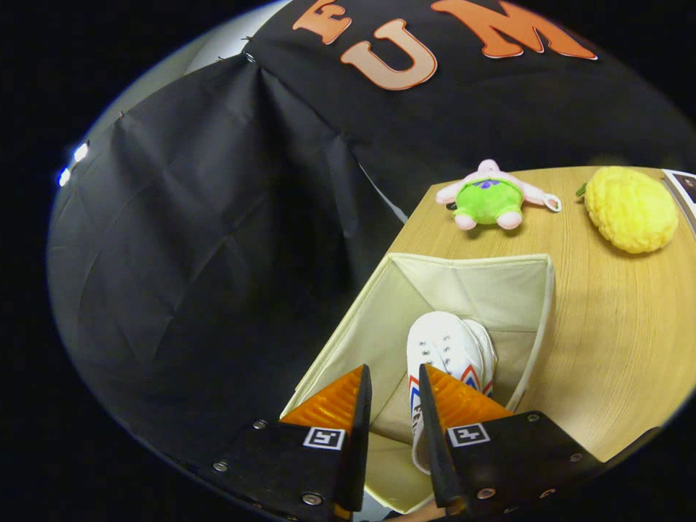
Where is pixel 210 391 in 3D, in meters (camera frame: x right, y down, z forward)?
(-0.541, 0.525, 0.639)

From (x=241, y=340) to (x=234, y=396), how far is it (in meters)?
0.278

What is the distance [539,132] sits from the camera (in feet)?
1.314

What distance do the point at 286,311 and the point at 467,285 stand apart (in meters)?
0.717

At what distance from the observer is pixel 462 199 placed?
399 mm

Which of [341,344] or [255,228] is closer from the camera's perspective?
[341,344]

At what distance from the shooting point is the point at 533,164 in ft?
1.635

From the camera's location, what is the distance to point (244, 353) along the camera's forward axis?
2.391 feet

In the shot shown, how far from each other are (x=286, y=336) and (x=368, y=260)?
0.497 metres

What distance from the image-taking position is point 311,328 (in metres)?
0.875

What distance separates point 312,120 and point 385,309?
0.967m

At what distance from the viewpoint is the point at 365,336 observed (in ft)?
0.861

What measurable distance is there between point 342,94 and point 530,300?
99.0 centimetres

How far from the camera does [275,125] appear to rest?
0.797 metres

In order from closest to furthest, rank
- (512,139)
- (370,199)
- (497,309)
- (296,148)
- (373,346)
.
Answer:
1. (497,309)
2. (373,346)
3. (512,139)
4. (296,148)
5. (370,199)

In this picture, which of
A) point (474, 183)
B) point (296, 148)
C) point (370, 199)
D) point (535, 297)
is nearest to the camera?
point (535, 297)

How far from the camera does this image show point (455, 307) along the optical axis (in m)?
0.275

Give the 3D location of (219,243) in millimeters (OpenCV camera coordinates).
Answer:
(-437, -71, 717)

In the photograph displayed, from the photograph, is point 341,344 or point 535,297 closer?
point 535,297

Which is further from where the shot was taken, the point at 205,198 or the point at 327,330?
the point at 327,330

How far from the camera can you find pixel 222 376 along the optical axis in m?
0.676

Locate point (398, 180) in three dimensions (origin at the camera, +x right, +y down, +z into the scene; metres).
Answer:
(0.204, -0.399, 0.957)

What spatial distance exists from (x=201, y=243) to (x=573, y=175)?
1.071 meters
